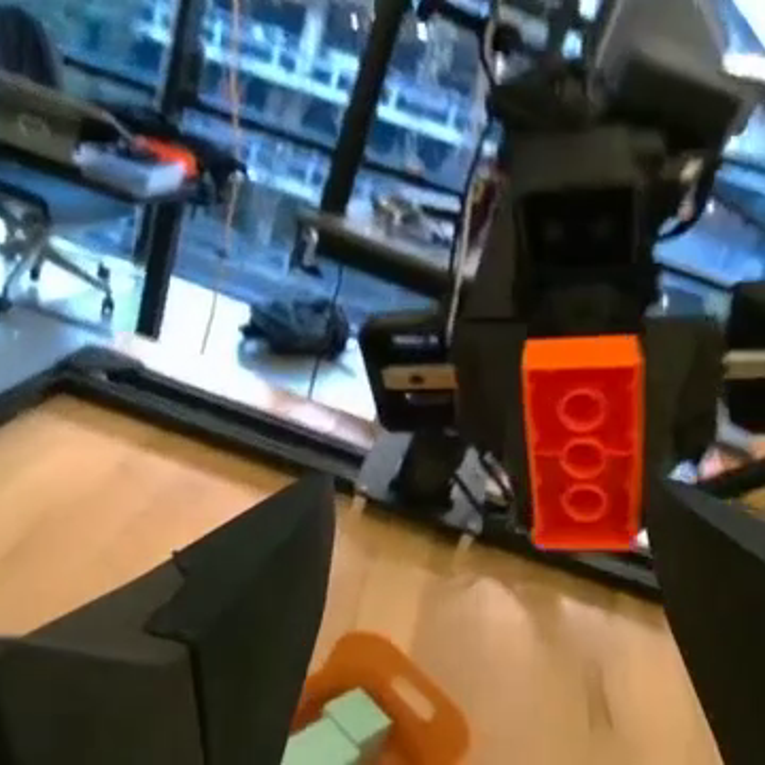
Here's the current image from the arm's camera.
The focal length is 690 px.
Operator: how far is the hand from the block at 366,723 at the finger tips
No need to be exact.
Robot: 33 cm
